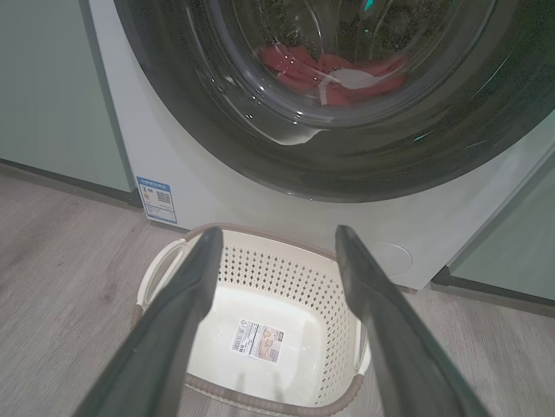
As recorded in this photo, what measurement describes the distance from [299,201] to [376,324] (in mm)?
441

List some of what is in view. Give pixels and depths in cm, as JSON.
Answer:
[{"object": "clothes", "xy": [334, 76], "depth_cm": 44.7}, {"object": "blue label sticker", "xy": [156, 199], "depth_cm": 59.9}, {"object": "washing machine", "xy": [195, 191], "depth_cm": 55.3}, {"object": "paper label", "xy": [257, 341], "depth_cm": 50.4}]

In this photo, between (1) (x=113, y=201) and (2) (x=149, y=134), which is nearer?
(2) (x=149, y=134)

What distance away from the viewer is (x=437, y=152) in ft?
1.131

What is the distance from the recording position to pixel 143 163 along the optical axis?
21.19 inches

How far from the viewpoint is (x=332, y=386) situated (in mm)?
382

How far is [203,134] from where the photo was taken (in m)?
0.417

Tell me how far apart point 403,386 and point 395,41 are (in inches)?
16.92

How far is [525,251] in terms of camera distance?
1.562ft

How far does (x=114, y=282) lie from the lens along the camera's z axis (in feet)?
1.870

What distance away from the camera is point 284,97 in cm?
43.2

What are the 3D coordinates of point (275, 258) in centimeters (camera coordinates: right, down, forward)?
(-0.3, 9.1, 51.5)

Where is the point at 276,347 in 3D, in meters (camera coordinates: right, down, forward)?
(-0.002, 0.250, 0.500)

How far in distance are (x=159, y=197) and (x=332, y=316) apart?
415 mm

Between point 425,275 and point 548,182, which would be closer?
point 548,182

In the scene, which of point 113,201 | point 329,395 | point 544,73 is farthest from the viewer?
point 113,201

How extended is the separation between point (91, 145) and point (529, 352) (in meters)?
0.992

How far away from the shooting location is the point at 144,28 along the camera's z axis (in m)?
0.341
